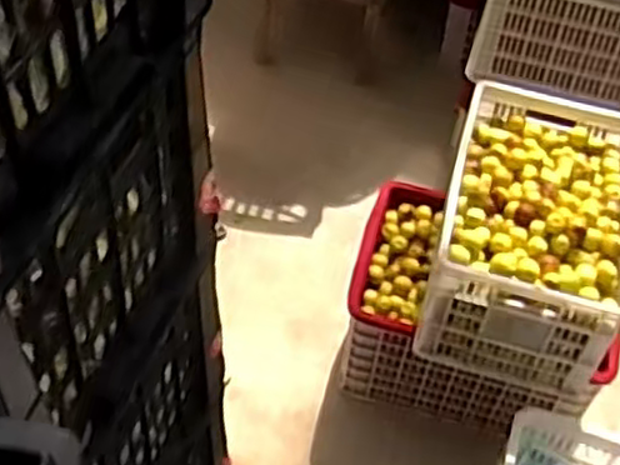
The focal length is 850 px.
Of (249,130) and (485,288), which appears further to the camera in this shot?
(249,130)

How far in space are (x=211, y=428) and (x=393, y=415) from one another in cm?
81.7

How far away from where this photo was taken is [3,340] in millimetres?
441

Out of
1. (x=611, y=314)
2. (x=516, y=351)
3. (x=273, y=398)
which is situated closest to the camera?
(x=611, y=314)

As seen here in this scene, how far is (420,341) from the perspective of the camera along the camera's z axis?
143.8cm

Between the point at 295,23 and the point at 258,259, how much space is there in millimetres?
694

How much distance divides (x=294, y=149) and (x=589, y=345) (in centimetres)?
120.6

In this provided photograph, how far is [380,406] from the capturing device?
1.696m

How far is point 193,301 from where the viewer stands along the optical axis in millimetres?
742

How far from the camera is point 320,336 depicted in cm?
178.8

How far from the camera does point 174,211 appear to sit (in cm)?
65.0

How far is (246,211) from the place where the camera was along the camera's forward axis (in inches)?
79.32

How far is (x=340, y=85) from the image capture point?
2.279 metres

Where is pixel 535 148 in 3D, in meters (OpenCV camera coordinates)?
(0.394, -0.147, 1.459)

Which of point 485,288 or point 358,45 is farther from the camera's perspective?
point 358,45

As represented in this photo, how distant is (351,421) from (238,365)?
10.27 inches

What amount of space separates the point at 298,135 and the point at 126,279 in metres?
1.753

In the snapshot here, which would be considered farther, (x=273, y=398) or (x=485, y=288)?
(x=273, y=398)

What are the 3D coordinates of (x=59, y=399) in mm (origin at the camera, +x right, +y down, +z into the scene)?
(-155, 103, 542)

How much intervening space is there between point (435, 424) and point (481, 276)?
491 millimetres

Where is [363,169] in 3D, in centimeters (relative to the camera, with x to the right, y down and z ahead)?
(14.5, -17.3, 230.6)

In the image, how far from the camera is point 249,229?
2010 millimetres

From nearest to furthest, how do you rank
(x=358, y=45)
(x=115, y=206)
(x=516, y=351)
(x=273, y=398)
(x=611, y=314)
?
1. (x=115, y=206)
2. (x=611, y=314)
3. (x=516, y=351)
4. (x=273, y=398)
5. (x=358, y=45)
